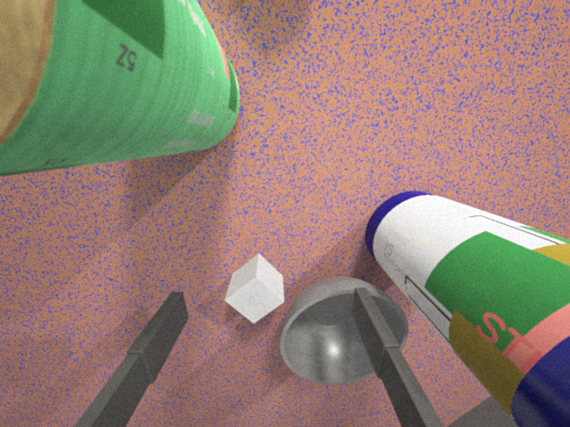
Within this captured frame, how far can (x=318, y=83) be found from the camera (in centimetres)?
12.7

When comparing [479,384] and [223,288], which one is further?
[479,384]

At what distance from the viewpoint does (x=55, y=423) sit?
8.91 inches

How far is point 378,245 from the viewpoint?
144 mm

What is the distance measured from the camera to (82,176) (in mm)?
138

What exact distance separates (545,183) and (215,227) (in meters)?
0.263

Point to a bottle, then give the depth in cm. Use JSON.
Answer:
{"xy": [485, 296], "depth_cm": 7.4}

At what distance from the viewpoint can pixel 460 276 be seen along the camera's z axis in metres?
0.085

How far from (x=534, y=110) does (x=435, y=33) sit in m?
0.093

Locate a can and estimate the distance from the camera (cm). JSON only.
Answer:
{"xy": [109, 83], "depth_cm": 3.1}

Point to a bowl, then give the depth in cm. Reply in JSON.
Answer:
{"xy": [334, 332], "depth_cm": 19.0}

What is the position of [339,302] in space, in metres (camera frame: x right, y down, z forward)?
(0.050, 0.081, 0.183)

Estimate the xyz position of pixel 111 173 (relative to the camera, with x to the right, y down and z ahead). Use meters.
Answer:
(-0.119, -0.028, 0.138)

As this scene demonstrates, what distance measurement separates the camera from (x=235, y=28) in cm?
11.5

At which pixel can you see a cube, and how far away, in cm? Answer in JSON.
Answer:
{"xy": [256, 289], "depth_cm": 14.1}

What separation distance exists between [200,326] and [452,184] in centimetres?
24.9

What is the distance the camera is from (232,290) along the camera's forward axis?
0.482 ft

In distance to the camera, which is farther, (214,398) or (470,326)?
(214,398)

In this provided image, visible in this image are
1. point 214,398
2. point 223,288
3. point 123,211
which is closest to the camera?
point 123,211

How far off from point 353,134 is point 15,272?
28.2 cm

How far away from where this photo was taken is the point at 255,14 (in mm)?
114
